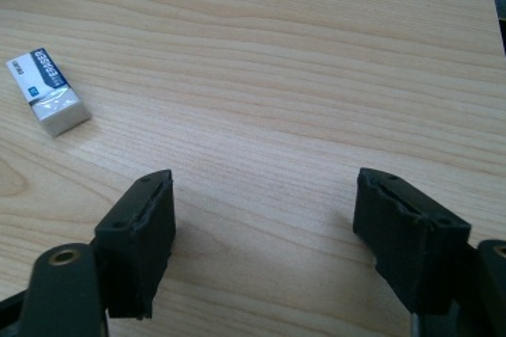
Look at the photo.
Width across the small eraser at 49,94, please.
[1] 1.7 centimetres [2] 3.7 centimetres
1
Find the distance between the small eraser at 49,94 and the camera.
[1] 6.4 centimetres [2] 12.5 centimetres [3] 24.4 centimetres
2
